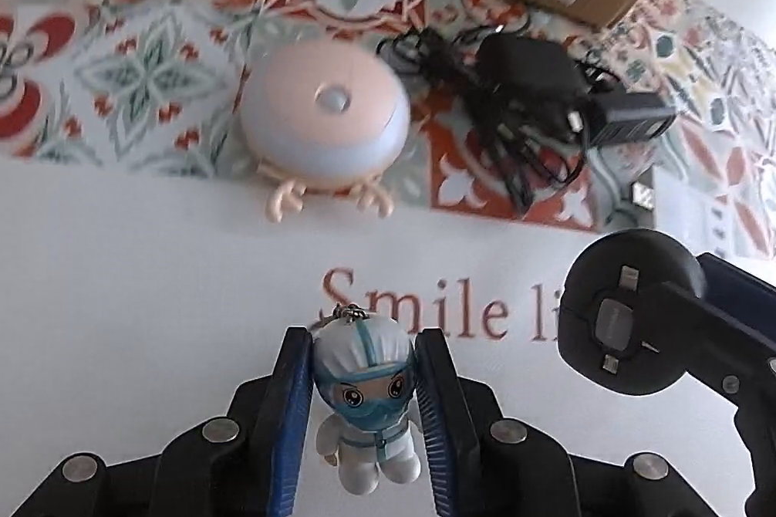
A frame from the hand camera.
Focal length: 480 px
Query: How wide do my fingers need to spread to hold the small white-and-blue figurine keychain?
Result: Looks like 0.8 in.
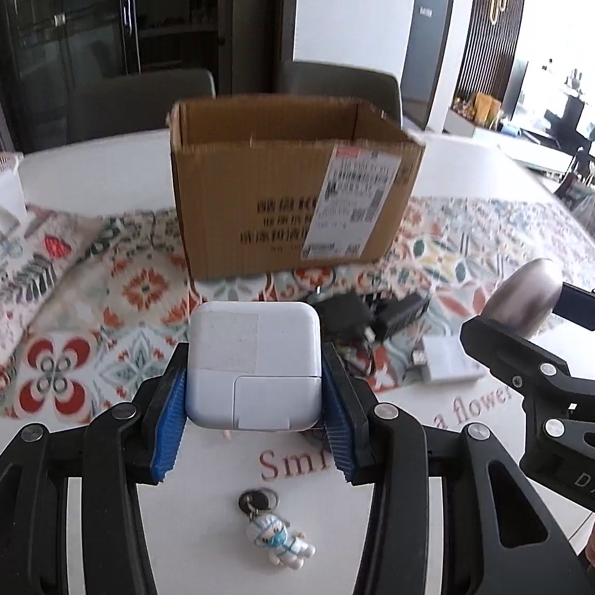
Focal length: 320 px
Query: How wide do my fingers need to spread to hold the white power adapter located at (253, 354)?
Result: Looks like 1.6 in.
